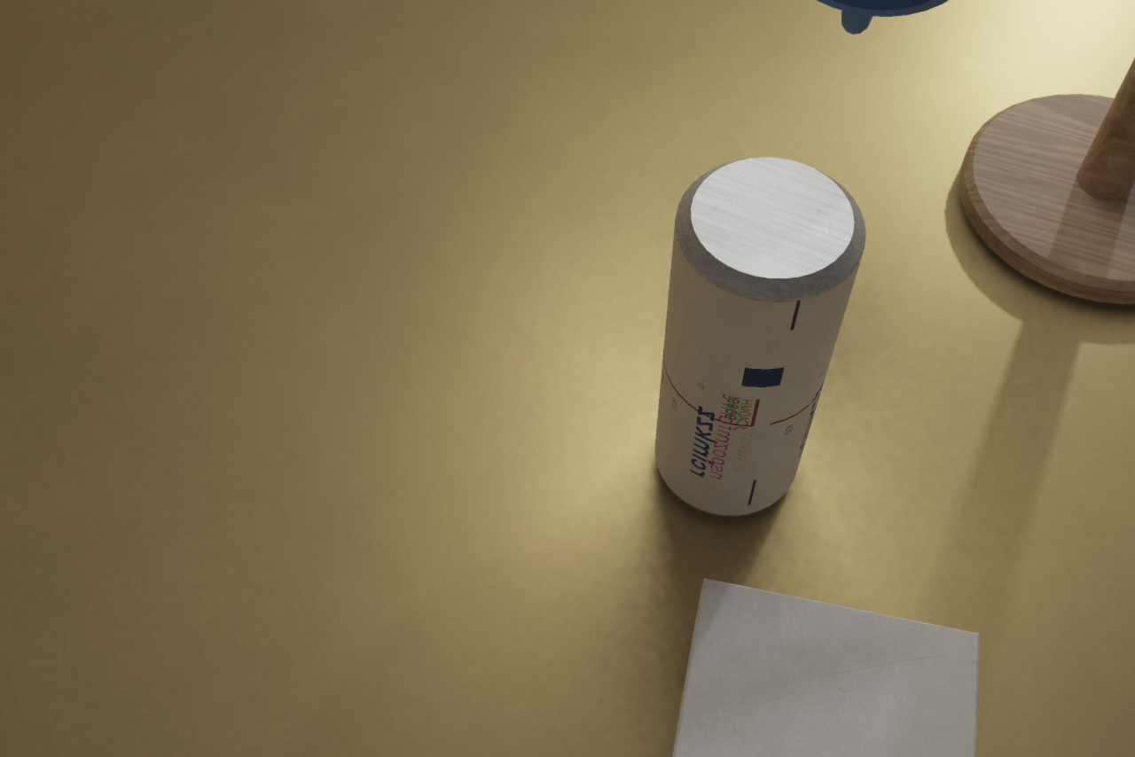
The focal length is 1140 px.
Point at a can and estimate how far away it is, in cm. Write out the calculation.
Location: (751, 328)
Endpoints: (666, 311), (829, 360)
Apparent size = √((829 - 666)² + (360 - 311)²) = 170 px
Real size ≈ 5.1 cm
Depth = focal length · real size / apparent size = 1140 · 5.1 / 170 = 34.2 cm
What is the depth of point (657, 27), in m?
0.565
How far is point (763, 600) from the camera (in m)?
0.345
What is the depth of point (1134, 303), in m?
0.459
